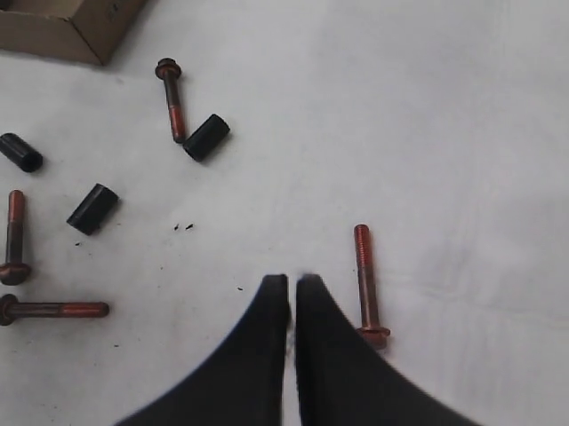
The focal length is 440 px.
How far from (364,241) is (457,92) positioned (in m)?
0.13

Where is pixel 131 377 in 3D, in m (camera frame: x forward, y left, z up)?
(0.260, 0.094, -0.109)

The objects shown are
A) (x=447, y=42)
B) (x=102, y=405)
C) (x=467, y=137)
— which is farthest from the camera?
(x=447, y=42)

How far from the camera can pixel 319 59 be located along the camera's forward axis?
0.34 m

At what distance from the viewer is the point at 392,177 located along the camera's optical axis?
0.961 ft

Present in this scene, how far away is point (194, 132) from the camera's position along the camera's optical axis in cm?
31.7

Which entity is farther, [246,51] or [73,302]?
[246,51]

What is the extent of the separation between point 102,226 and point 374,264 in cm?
18.8

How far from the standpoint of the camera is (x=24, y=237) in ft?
1.02

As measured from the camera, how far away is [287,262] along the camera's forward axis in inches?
10.92

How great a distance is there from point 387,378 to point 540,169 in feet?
0.85

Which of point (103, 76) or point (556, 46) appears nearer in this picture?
point (556, 46)

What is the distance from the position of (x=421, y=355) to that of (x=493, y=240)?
0.273ft

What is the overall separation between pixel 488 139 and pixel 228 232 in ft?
0.61

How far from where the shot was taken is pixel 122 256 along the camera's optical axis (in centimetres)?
29.4

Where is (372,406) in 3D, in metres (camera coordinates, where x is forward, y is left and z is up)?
(0.064, -0.012, -0.031)

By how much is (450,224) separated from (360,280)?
6.8 centimetres

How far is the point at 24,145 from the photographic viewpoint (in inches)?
13.01

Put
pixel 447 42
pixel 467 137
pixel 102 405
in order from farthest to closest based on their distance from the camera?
pixel 447 42 > pixel 467 137 > pixel 102 405

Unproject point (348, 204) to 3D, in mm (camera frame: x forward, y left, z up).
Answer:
(289, -40, -7)

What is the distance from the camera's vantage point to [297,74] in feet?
1.12

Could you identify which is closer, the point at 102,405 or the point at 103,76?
the point at 102,405

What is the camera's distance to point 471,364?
239 mm
